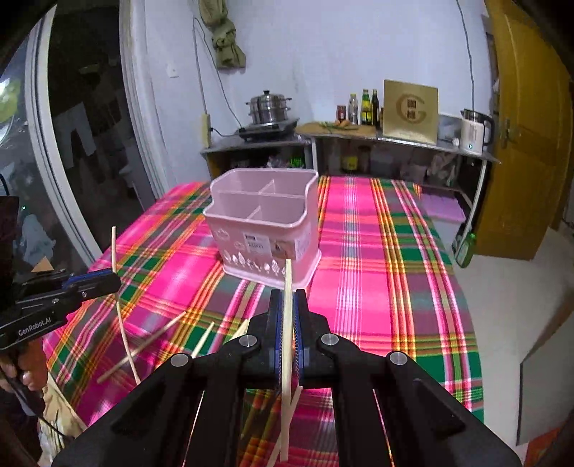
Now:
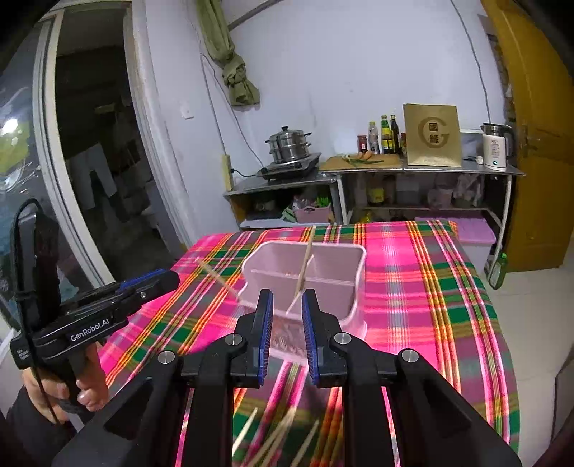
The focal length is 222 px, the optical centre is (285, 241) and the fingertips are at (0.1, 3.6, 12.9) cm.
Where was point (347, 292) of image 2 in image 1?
[298, 204]
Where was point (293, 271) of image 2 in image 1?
[255, 190]
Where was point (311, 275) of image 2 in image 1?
[270, 192]
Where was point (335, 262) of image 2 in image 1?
[290, 182]
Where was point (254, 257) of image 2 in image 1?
[221, 181]
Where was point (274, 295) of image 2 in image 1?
[237, 213]
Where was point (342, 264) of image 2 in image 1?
[296, 183]
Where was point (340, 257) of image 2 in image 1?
[295, 178]
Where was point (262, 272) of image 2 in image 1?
[227, 192]
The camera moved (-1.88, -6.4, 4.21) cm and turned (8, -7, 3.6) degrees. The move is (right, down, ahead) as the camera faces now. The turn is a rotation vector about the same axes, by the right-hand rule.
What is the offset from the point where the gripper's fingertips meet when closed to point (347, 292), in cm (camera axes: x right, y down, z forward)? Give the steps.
In image 1: (298, 204)
Lens distortion: small
Corrected for the turn = (298, 204) rotated by (-8, 7, -3.6) degrees = (324, 233)
Shift in y = 233 - 292 = -59 px
Pixels from centre = 233 - 241 = -8 px
Depth = (focal length * move down - pixels from centre * move ahead) / shift = (222 * (-6.4) - (-8) * 4.21) / (-59) = (-1420.8 - (-33.68)) / (-59) = -1387.12 / (-59) = 23.5 cm
Right of the camera ≈ 6.9 cm
Down from the camera ≈ 5.8 cm
Offset = (right, down, depth) - fingertips = (6.9, 5.8, 23.5) - (0.1, 3.6, 12.9) = (6.8, 2.2, 10.6) cm
Between the fingers? no
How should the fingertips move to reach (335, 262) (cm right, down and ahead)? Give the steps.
In image 1: (290, 182)
Lens distortion: small
Corrected for the turn = (290, 182) rotated by (-8, 7, -3.6) degrees = (314, 213)
Shift in y = 213 - 262 = -49 px
Pixels from centre = 213 - 241 = -28 px
Depth = (focal length * move down - pixels from centre * move ahead) / shift = (222 * (-6.4) - (-28) * 4.21) / (-49) = (-1420.8 - (-117.88)) / (-49) = -1302.92 / (-49) = 26.6 cm
Right of the camera ≈ 6.2 cm
Down from the camera ≈ 2.6 cm
Offset = (right, down, depth) - fingertips = (6.2, 2.6, 26.6) - (0.1, 3.6, 12.9) = (6.1, -1.0, 13.7) cm
Between the fingers? no
